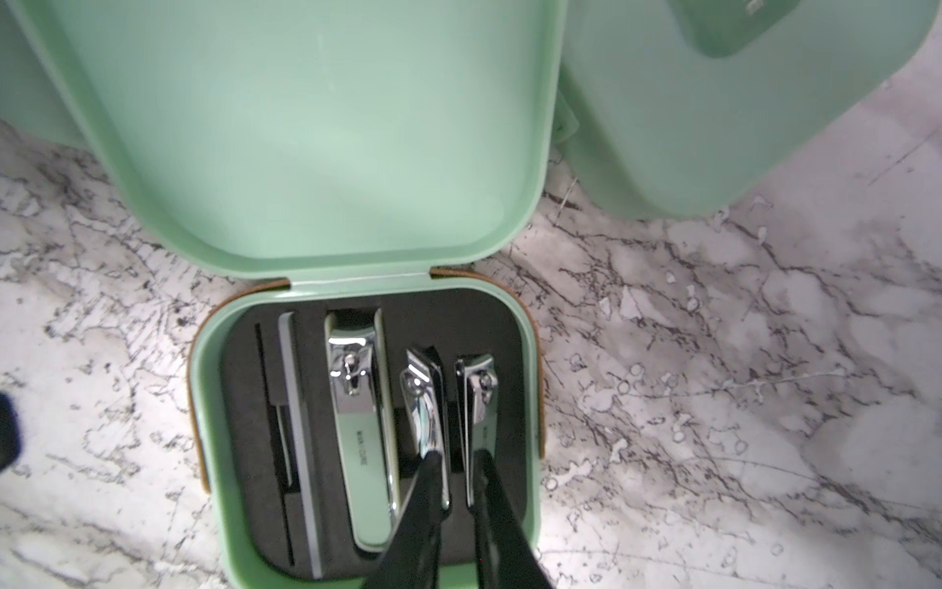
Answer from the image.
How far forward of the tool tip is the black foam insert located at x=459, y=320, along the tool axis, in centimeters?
3.1 centimetres.
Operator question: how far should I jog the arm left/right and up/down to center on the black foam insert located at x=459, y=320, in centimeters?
Left by 0.1 centimetres; up by 2.9 centimetres.
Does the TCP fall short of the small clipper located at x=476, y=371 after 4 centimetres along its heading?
No.
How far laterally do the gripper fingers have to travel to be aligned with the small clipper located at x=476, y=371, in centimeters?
Right by 0.5 centimetres.
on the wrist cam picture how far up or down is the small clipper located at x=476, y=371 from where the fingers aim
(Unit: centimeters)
Up by 1.4 centimetres.
